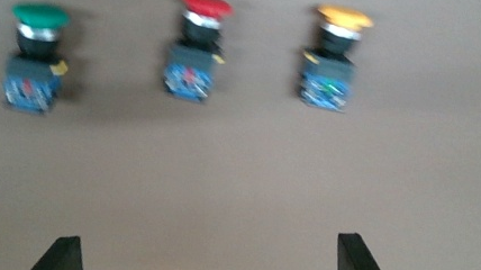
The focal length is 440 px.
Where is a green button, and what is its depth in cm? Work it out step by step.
Location: (37, 15)
Edges: (16, 16), (67, 16)
Span in the image = 67 - 16 = 51 px
Actual span ≈ 3.5 cm
Depth = focal length * actual span / span in the image = 440 * 3.5 / 51 = 30.2 cm
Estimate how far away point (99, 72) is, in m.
0.353
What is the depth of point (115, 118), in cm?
36.5
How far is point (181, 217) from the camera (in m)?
0.396
